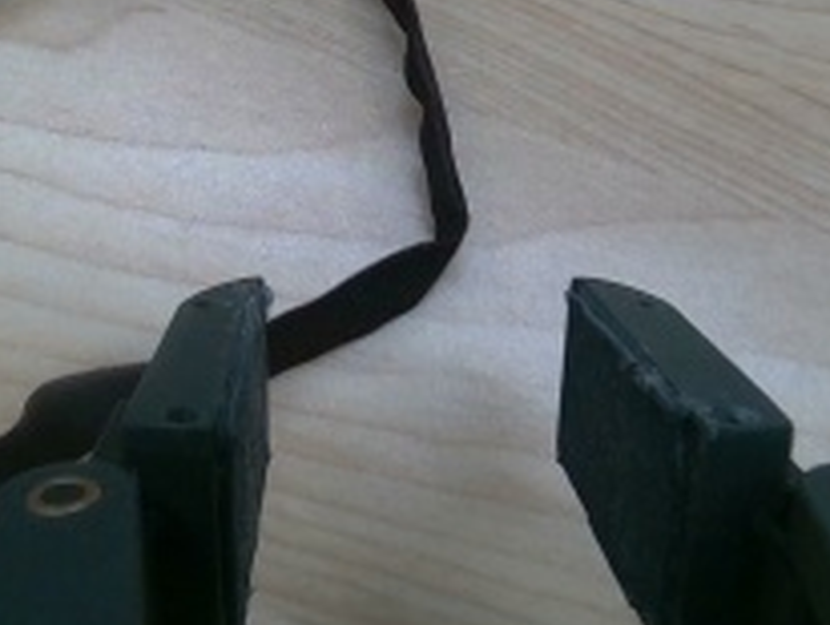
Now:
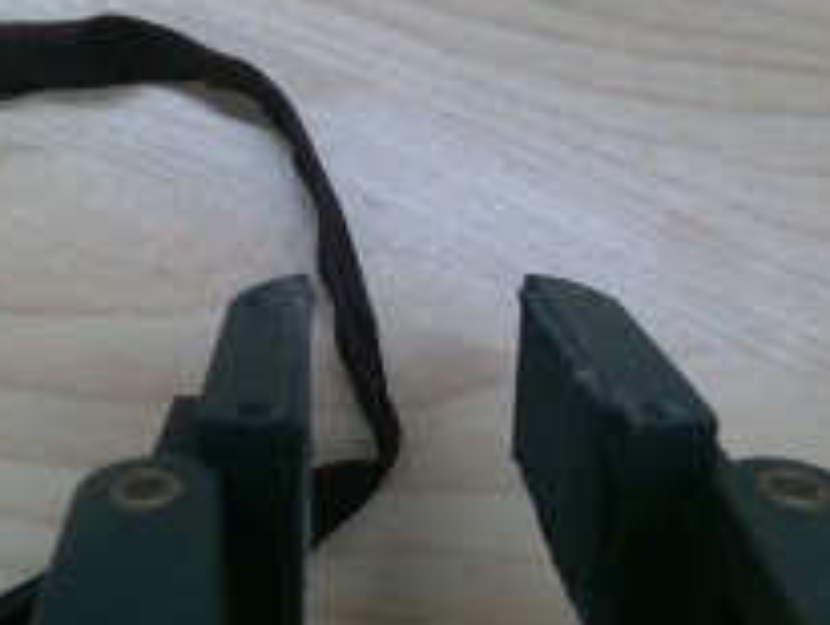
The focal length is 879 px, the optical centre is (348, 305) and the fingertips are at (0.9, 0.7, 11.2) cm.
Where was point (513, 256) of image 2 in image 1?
[582, 120]
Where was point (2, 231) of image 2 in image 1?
[125, 77]
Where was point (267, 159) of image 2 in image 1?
[363, 24]
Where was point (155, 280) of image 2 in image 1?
[256, 123]
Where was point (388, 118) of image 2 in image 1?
[472, 0]
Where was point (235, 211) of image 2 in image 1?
[330, 69]
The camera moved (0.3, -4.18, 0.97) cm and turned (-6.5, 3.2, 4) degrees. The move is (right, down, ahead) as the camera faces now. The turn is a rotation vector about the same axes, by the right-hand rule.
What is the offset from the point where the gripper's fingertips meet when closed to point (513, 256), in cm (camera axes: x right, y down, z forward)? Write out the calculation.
In image 1: (582, 120)
Lens distortion: small
With the camera's turn undone = (582, 120) rotated by (6.5, -3.2, -4) degrees = (520, 1)
Disparity in y = 1 − 256 = -255 px
Pixels from centre = 1 − 305 = -304 px
Depth = (focal length × move down − pixels from centre × move ahead) ÷ disparity = (879 × (-4.18) − (-304) × 0.97) ÷ (-255) = (-3674.22 − (-294.88)) ÷ (-255) = -3379.34 ÷ (-255) = 13.3 cm
Right of the camera = (x − centre x) × depth ÷ focal length = (513 − 348) × 13.3 ÷ 879 = 2.5 cm
Down from the camera = (y − centre y) × depth ÷ focal length = (256 − 305) × 13.3 ÷ 879 = -0.7 cm
Offset = (right, down, depth) − fingertips = (2.5, -0.7, 13.3) − (0.9, 0.7, 11.2) = (1.6, -1.4, 2.1) cm
If I closed now, would that point be between the fingertips? no
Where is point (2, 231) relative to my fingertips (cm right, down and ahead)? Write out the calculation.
In image 1: (125, 77)
Lens distortion: small
With the camera's turn undone = (125, 77) rotated by (6.5, -3.2, -4) degrees = (43, -19)
Disparity in y = -19 − 231 = -250 px
Pixels from centre = -19 − 305 = -324 px
Depth = (focal length × move down − pixels from centre × move ahead) ÷ disparity = (879 × (-4.18) − (-324) × 0.97) ÷ (-250) = (-3674.22 − (-314.28)) ÷ (-250) = -3359.94 ÷ (-250) = 13.4 cm
Right of the camera = (x − centre x) × depth ÷ focal length = (2 − 348) × 13.4 ÷ 879 = -5.3 cm
Down from the camera = (y − centre y) × depth ÷ focal length = (231 − 305) × 13.4 ÷ 879 = -1.1 cm
Offset = (right, down, depth) − fingertips = (-5.3, -1.1, 13.4) − (0.9, 0.7, 11.2) = (-6.2, -1.8, 2.2) cm
If I closed now, would that point be between the fingertips? no
